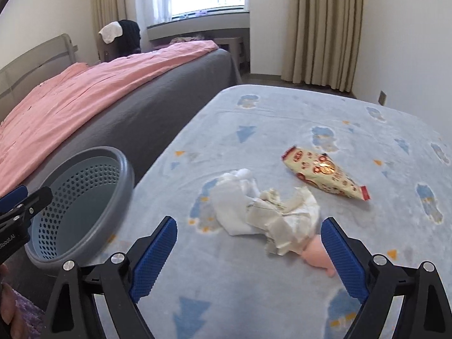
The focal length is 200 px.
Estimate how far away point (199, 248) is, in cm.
18.9
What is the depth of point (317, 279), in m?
0.161
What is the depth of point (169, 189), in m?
0.250
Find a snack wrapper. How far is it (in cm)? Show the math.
Pixel: (312, 167)
Edge pixels: (320, 189), (333, 162)
Apparent span = √((333 − 320)² + (189 − 162)²) = 30 px
True span ≈ 3.9 cm
Depth = focal length × true span / apparent span = 200 × 3.9 / 30 = 26.0 cm
